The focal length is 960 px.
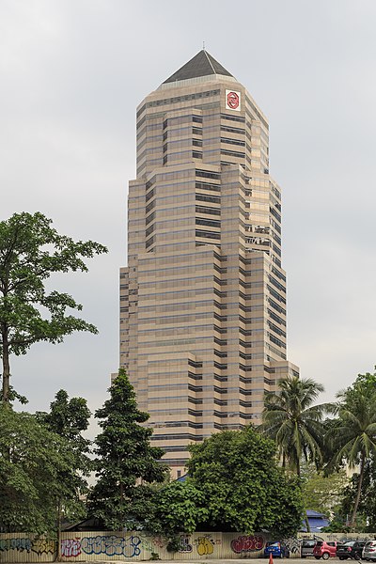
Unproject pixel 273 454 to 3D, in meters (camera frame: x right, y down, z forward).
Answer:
(6.50, 13.17, 73.00)

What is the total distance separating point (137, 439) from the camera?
221 feet

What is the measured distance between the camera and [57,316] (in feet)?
212

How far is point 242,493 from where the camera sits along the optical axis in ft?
227

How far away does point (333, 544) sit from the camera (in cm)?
7619

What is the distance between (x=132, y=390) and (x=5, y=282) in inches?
506

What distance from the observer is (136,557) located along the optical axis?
66.2 metres

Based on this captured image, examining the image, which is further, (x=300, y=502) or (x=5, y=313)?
(x=300, y=502)

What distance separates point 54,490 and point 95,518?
7.71 m

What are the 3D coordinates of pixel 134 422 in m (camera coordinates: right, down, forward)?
(-3.81, 10.08, 68.56)

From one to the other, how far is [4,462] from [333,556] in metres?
31.7

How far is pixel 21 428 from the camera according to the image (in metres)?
57.7

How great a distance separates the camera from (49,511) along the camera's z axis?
2360 inches

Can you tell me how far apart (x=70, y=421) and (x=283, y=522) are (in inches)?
714

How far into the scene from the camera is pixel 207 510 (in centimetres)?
6831

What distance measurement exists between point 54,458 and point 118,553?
11.4 m

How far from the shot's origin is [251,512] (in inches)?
2719

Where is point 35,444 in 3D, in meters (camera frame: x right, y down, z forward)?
(-9.27, 9.84, 58.03)

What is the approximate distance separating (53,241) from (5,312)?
23.8 feet
